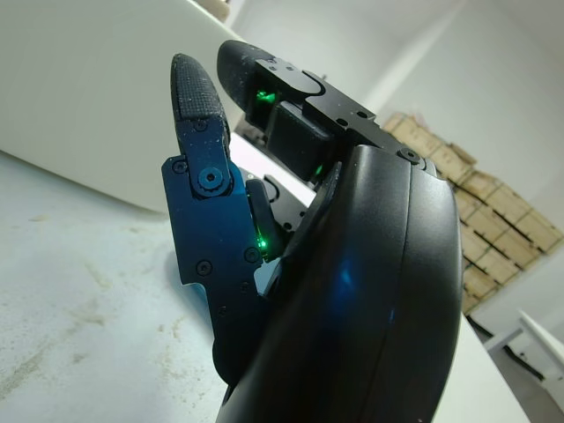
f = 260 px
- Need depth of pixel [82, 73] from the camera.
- Around 0.172 meters
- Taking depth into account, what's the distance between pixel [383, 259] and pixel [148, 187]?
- Around 0.217 meters
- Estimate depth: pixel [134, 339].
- Around 0.156 meters
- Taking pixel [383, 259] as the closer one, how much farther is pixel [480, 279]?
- Around 2.922 meters
